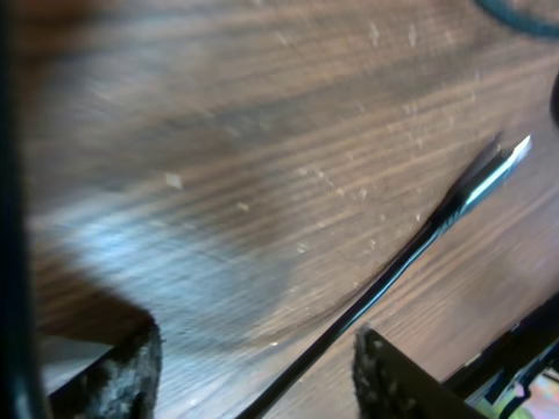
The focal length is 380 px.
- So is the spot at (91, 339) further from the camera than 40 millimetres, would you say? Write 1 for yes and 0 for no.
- 1
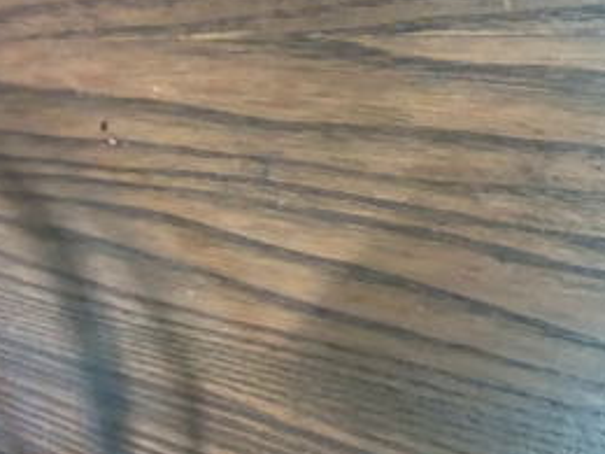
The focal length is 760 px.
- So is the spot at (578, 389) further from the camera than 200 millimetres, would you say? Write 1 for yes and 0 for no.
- 0
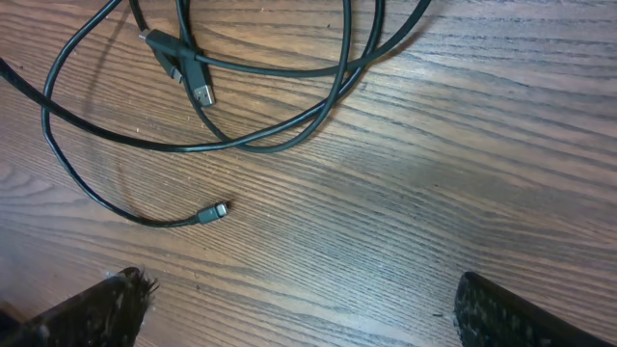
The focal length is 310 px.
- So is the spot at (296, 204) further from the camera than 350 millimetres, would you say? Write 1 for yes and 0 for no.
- 0
